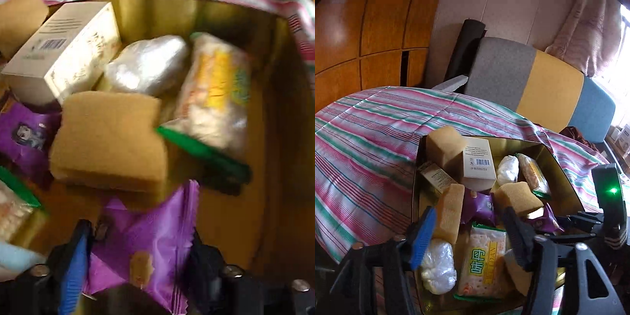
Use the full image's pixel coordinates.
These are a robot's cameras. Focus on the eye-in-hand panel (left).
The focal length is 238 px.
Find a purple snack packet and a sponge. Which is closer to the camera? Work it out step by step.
Purple snack packet: pixel (146, 248), depth: about 9.6 cm
Sponge: pixel (110, 144), depth: about 12.6 cm
Comparison: 9.6 < 12.6
Closer: purple snack packet
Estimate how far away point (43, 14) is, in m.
0.156
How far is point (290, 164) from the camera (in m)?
0.122
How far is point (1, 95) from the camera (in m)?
0.165
